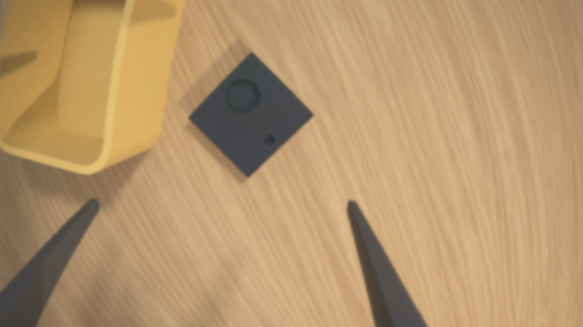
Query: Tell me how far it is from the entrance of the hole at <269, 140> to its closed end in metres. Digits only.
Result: 0.005
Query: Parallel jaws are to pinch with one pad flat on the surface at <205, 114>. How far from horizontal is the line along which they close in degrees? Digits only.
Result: 90
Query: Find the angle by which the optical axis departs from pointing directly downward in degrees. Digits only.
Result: 12
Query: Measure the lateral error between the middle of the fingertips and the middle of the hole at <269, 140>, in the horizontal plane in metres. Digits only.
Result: 0.020
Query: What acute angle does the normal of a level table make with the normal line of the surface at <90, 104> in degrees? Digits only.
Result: 0
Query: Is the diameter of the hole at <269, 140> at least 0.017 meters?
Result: nope
